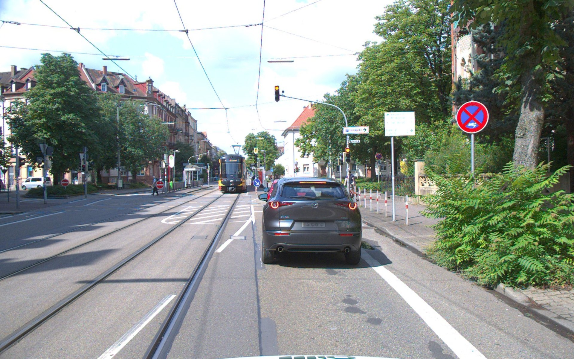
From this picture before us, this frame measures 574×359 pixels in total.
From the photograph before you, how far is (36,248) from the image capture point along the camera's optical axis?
11.1 meters

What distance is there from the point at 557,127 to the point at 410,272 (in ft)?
34.4

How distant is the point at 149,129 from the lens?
7459cm

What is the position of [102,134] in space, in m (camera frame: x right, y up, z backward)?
(-21.31, 4.53, -54.44)

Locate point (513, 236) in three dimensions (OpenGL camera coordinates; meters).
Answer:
(3.40, -0.88, -7.40)

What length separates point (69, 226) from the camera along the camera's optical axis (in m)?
16.5

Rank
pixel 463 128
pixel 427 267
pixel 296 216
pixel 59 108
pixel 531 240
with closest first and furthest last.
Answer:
pixel 531 240 → pixel 296 216 → pixel 427 267 → pixel 463 128 → pixel 59 108

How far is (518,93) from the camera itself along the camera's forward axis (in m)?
8.20

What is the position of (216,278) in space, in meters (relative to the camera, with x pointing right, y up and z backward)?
(-1.14, -1.49, -7.36)

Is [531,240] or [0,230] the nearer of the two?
[531,240]

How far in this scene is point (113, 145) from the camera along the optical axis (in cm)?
5413

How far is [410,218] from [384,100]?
19.5 meters

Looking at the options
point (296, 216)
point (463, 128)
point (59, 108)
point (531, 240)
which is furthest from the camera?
point (59, 108)

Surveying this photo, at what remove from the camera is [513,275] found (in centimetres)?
695

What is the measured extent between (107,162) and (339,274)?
63597 millimetres

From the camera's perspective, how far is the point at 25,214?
24.4 metres

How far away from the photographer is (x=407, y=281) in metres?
7.33

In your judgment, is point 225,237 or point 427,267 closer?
point 427,267

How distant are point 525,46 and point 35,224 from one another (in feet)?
56.6

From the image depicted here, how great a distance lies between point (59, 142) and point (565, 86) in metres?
45.6

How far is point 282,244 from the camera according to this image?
8060 mm

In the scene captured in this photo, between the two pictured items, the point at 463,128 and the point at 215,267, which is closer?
the point at 215,267

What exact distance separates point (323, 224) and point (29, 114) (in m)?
45.7
